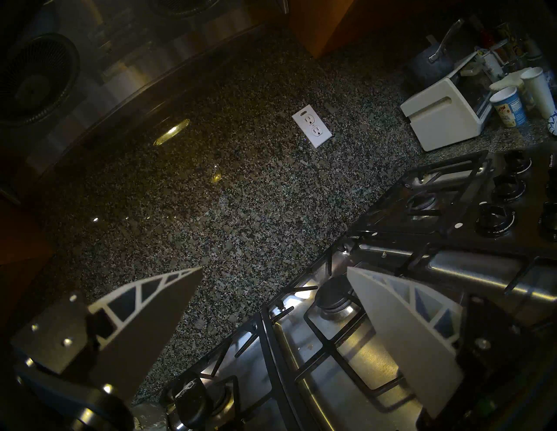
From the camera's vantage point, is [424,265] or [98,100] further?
[98,100]

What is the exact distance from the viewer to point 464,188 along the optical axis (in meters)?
0.348

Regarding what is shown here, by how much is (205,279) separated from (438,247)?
1.615 feet

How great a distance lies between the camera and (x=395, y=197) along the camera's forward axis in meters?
0.521

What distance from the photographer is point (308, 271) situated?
49.6 cm

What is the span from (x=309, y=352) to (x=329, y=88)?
66.7 centimetres

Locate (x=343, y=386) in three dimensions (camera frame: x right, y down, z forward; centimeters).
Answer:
(8.8, 22.2, 23.9)

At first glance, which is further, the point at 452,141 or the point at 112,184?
the point at 452,141

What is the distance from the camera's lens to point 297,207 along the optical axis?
574 mm

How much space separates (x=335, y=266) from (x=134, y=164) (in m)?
0.531

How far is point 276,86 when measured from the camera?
0.565 m

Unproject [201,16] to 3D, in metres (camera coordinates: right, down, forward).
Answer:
(-0.170, -0.460, 0.408)

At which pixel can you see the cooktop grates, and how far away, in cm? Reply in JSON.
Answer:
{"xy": [331, 346], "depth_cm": 26.0}

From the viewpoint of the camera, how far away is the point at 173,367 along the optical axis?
494mm

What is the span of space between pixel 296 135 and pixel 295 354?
1.684 ft

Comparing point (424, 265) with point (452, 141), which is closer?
point (424, 265)

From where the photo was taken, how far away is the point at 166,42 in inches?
16.17

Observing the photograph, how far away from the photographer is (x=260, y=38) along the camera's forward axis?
0.552 meters
